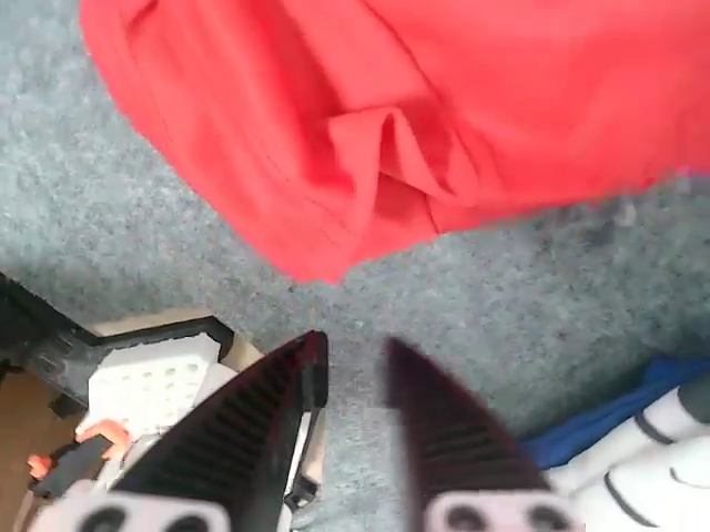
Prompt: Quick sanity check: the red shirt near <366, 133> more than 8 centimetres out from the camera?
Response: Yes

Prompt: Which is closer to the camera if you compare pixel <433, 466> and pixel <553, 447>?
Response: Pixel <433, 466>

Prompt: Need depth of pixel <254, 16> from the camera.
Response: 14.8 centimetres

